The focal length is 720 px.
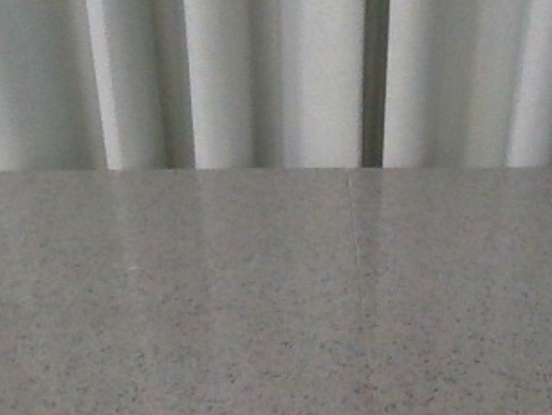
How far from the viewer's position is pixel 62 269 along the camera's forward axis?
50.8 cm

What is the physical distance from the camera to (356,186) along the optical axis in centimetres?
63.7

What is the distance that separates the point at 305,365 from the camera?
15.64 inches

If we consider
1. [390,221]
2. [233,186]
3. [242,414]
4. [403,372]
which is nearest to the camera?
[242,414]

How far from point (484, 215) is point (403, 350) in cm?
21.1

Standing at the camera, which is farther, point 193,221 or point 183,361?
point 193,221

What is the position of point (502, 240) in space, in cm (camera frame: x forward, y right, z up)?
(53.6, 16.9, -2.5)

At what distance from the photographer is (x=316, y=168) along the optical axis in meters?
0.679

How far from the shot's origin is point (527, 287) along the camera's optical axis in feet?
1.551

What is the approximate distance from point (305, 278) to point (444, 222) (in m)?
0.143

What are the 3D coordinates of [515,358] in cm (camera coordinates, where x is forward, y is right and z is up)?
(40.0, 13.6, -8.6)

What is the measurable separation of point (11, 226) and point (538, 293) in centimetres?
39.9

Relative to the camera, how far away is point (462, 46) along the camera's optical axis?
67.1 cm

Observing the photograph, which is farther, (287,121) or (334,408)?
(287,121)

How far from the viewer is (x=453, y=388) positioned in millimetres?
374

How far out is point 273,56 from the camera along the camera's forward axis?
27.02 inches

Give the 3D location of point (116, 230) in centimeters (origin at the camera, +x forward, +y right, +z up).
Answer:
(56.7, -12.5, -1.8)

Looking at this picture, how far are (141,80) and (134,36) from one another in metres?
0.039

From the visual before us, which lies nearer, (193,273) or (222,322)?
(222,322)

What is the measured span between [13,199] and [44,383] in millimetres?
277

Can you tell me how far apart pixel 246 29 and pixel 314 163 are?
13.9cm

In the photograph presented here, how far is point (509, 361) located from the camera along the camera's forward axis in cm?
39.6

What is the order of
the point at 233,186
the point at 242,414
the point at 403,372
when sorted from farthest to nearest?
1. the point at 233,186
2. the point at 403,372
3. the point at 242,414
